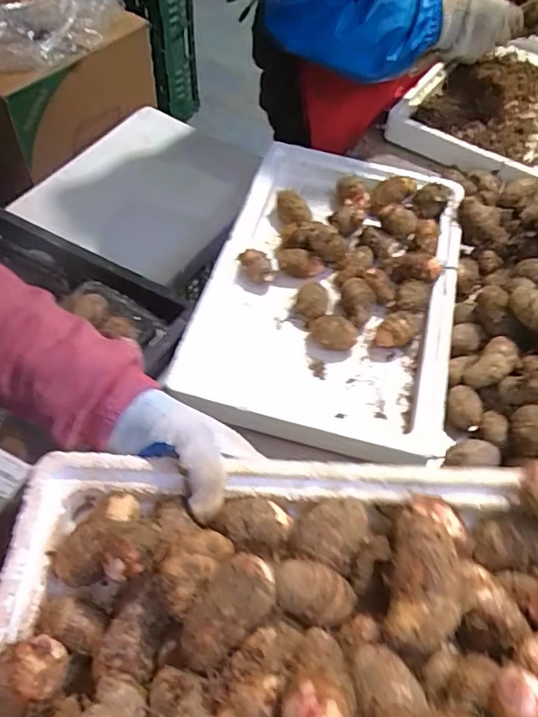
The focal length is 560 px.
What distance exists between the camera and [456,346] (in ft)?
2.298

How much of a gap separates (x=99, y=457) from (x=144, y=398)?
53 millimetres

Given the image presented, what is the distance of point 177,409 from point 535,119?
96.6cm

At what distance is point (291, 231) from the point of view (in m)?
0.779

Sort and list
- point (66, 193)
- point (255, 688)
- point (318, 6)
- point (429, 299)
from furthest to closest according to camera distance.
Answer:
point (66, 193), point (318, 6), point (429, 299), point (255, 688)

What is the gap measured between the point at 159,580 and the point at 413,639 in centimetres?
14.5

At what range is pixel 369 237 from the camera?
78.1 cm

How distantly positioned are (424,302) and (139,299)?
0.371 meters

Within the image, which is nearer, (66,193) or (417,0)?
(417,0)

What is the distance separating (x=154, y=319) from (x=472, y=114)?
2.470 ft

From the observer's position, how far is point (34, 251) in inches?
30.21

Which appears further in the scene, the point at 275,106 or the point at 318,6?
the point at 275,106

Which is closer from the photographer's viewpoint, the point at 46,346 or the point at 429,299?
the point at 46,346

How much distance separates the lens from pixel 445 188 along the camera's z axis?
2.720 ft

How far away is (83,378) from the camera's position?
0.409 metres

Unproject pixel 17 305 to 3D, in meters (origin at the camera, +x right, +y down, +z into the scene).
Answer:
(-0.192, -0.040, 0.428)

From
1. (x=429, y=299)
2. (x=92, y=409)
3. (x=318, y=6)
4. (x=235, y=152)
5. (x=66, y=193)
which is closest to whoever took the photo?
(x=92, y=409)

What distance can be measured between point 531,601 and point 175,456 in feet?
0.789

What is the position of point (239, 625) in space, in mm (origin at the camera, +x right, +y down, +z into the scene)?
(-16, 143, 300)

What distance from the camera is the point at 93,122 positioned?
1.986 m

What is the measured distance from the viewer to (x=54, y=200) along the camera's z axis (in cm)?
115.7

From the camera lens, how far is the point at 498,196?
0.860m

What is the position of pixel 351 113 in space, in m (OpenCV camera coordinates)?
(0.165, -0.487, 1.120)
